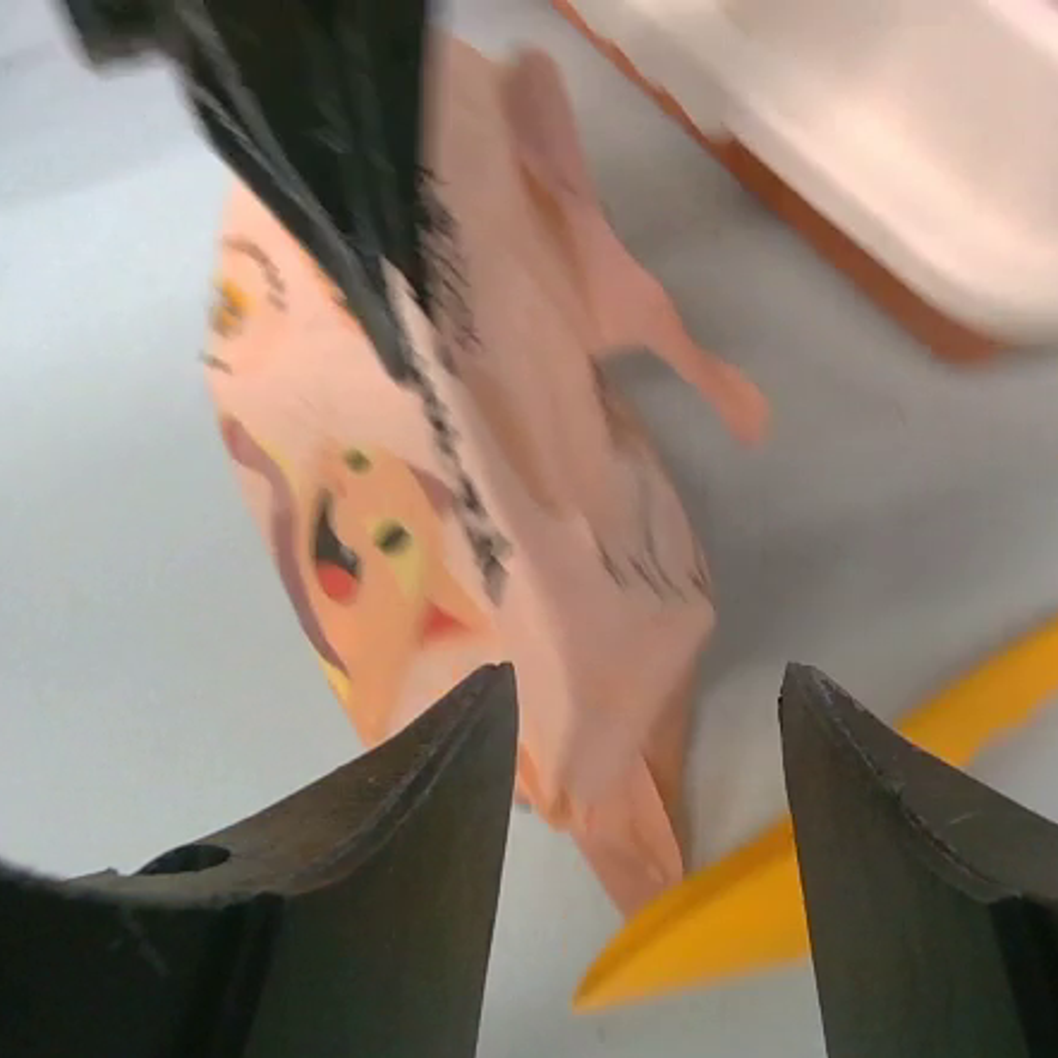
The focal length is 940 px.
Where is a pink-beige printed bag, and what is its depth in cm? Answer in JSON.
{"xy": [465, 520], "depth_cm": 20.4}
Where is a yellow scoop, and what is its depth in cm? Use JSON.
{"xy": [731, 922], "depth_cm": 27.7}
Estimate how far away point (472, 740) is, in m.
0.114
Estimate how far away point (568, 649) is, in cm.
19.7
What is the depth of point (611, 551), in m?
0.268
